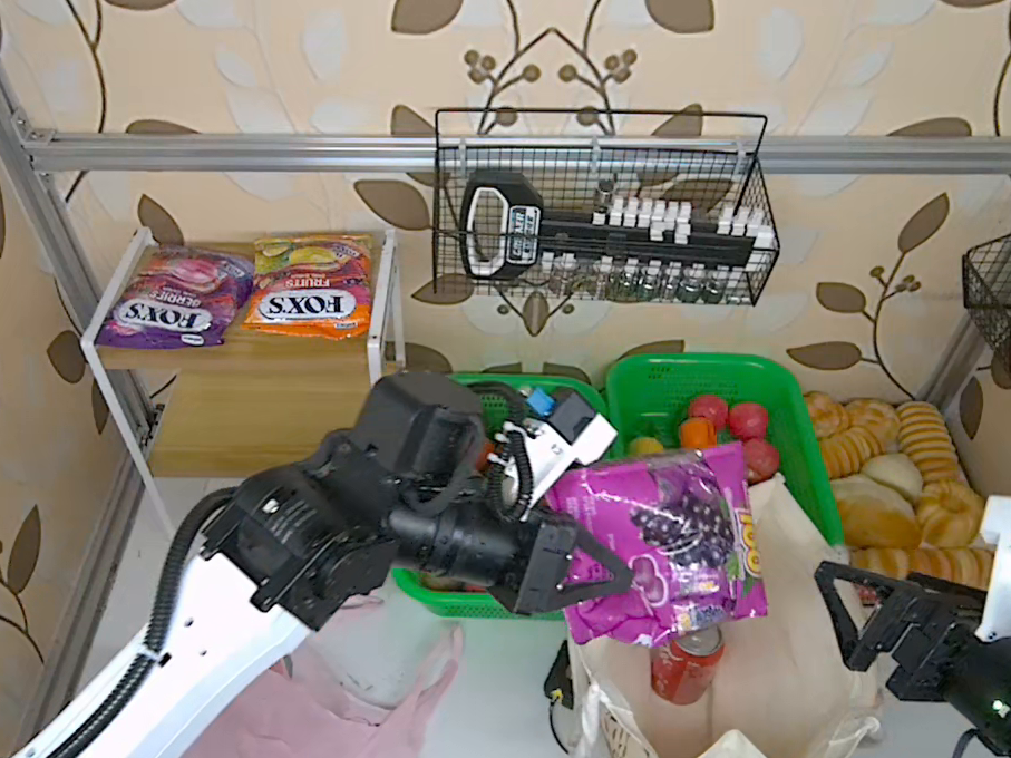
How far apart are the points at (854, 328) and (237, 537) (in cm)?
97.6
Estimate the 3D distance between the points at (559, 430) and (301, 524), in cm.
18.3
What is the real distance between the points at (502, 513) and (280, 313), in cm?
42.5
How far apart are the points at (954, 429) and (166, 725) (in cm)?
115.9
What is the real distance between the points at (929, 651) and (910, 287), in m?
0.757
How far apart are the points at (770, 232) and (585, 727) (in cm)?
53.7
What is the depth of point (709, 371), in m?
1.162
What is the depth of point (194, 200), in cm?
99.4
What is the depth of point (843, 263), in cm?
105.7
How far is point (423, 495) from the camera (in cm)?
49.7
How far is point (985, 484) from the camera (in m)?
1.138
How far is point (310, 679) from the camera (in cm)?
94.1
